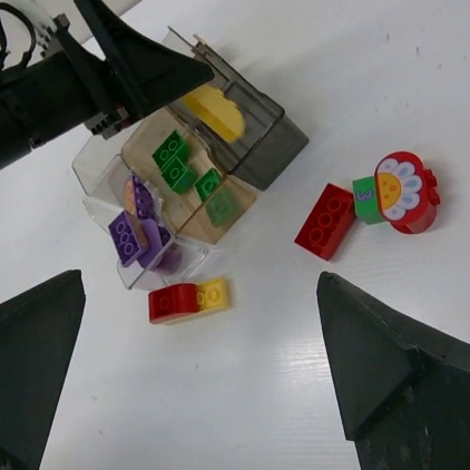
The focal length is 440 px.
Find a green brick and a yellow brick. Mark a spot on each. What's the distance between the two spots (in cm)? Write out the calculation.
Green brick: at (363, 187), depth ≈ 37.0 cm
Yellow brick: at (212, 293), depth ≈ 46.1 cm
Difference in the image plane ≈ 16.5 cm
Depth difference = 46.1 − 37.0 = 9.1 cm
Straight-line distance = √(difference in the image plane² + depth difference²) = √(16.5² + 9.1²) = 18.8 cm
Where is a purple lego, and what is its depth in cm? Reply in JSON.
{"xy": [130, 241], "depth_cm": 49.2}
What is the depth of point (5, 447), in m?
0.096
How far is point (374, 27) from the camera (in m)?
0.442
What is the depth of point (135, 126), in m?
0.603
